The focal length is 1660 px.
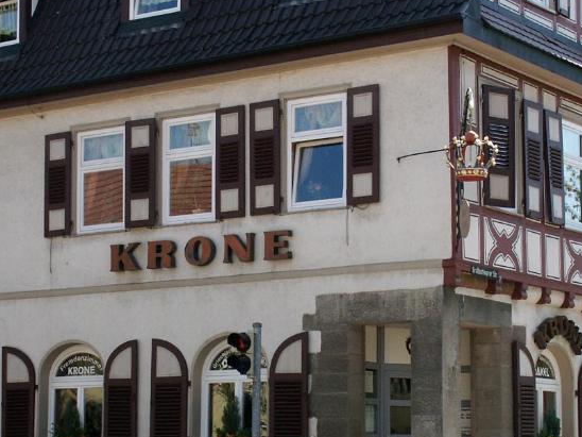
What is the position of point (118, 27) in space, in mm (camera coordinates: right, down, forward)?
(-2706, -2996, 26030)

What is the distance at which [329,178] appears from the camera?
23.3 metres

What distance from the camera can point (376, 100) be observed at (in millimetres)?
22849

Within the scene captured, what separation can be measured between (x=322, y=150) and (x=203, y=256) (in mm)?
2388

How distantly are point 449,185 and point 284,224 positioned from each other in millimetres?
2685

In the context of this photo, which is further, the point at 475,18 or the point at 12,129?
the point at 12,129

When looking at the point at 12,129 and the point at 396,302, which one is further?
the point at 12,129

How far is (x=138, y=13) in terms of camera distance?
25982 millimetres

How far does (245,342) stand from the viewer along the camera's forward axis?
2097 cm

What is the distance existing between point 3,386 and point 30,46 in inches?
219

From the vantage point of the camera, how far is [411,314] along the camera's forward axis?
22.2 m

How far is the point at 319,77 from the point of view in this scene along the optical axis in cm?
2347

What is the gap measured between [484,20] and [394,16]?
3.96 feet

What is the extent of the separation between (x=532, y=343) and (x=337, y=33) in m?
5.39

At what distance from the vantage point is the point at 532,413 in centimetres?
2388

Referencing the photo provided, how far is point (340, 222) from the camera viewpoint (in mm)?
22954

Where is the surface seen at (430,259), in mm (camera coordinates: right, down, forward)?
(1858, 552, 22088)

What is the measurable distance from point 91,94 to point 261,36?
3335 mm

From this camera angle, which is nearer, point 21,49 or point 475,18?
point 475,18

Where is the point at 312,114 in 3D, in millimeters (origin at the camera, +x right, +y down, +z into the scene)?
(308, -1475, 23576)

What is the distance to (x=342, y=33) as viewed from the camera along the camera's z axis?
22.6m
